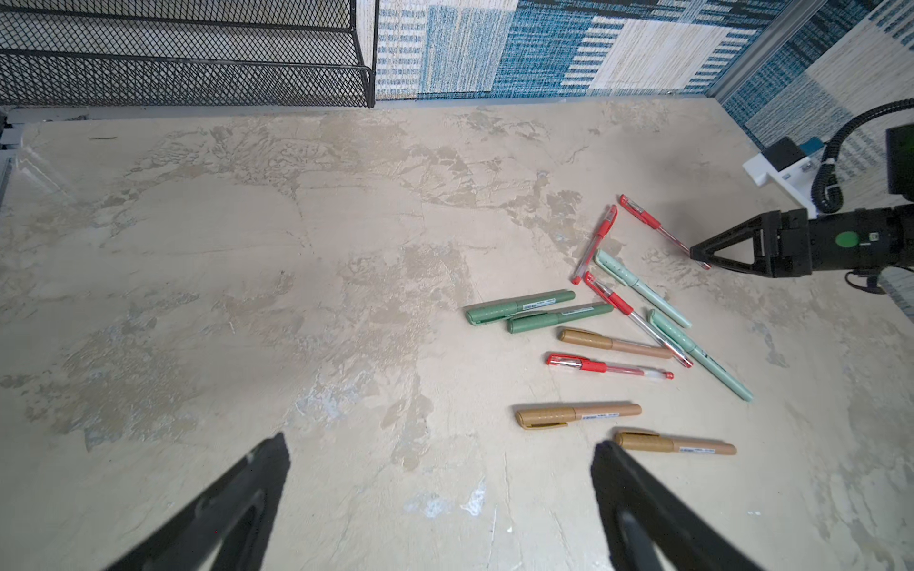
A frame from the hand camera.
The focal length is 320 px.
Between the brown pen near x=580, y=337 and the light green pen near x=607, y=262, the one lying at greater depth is the light green pen.
